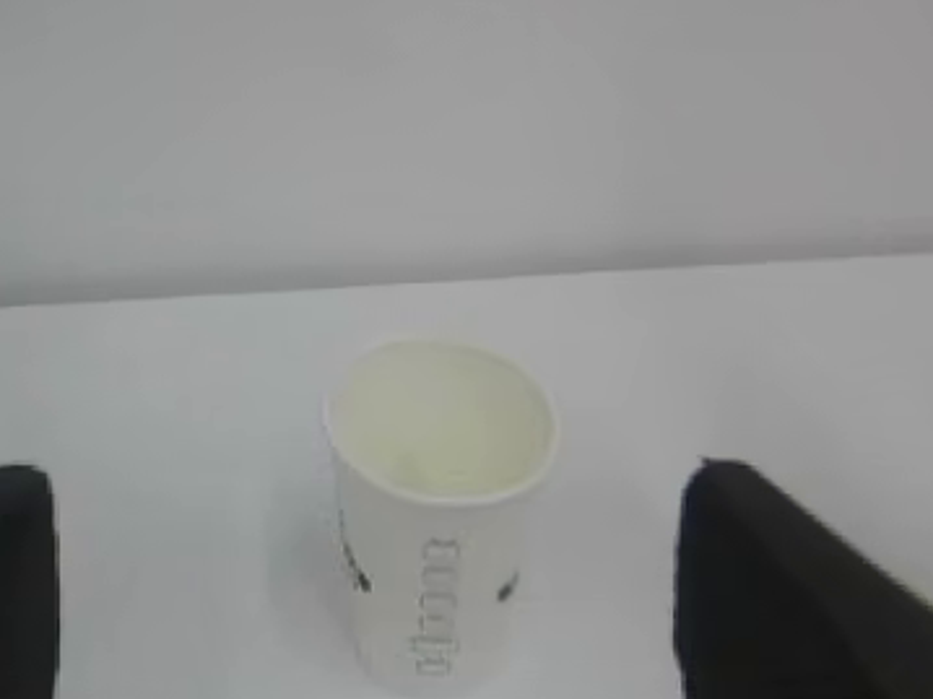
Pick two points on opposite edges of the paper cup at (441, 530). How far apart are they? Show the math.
True size ≈ 13.2 cm
Opposite edges: (441, 344), (441, 695)
Size in pixels = 695 - 344 = 351 px
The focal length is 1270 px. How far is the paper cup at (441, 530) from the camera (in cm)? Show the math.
Distance from the camera = focal length · true size / size in pixels = 1270 · 13.2 / 351 = 47.8 cm
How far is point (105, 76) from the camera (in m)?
0.65
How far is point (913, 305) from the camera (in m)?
0.71
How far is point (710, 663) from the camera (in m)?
0.11
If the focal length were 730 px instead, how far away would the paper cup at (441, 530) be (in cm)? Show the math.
Distance from the camera = focal length · true size / size in pixels = 730 · 13.2 / 351 = 27.5 cm
